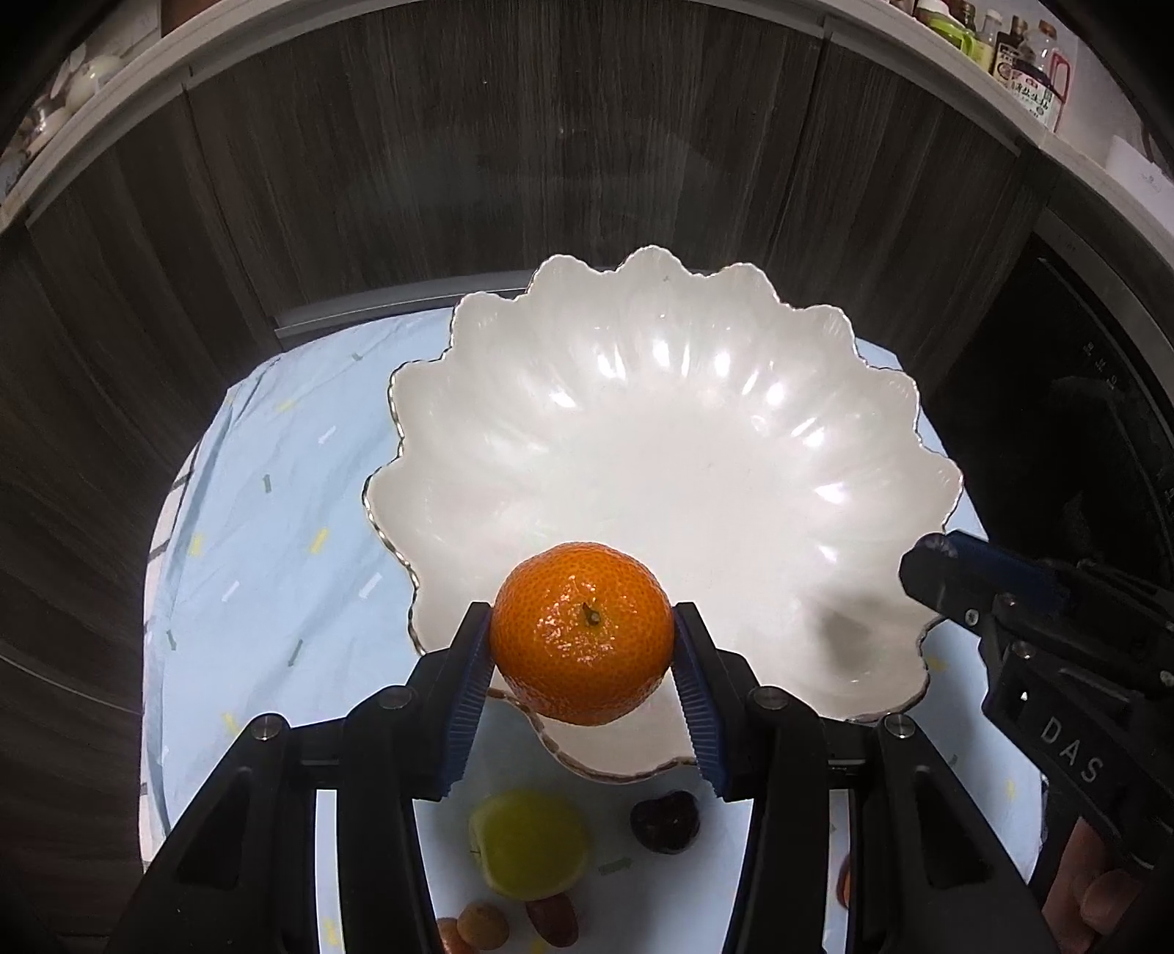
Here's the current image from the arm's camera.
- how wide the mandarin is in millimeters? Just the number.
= 44
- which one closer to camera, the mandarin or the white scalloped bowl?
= mandarin
